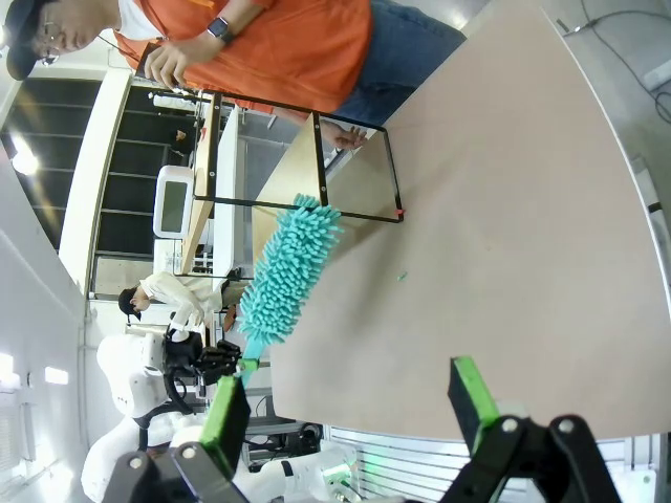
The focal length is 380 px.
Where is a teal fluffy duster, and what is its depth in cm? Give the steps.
Pixel: (291, 264)
Edge pixels: (260, 259), (314, 285)
Apparent size = √((314 - 260)² + (285 - 259)²) = 60 px
Real size ≈ 10.0 cm
Distance = focal length × real size / apparent size = 380 × 10.0 / 60 = 63.3 cm
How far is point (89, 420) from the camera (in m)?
4.694
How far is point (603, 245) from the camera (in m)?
0.331
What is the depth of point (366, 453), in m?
0.948
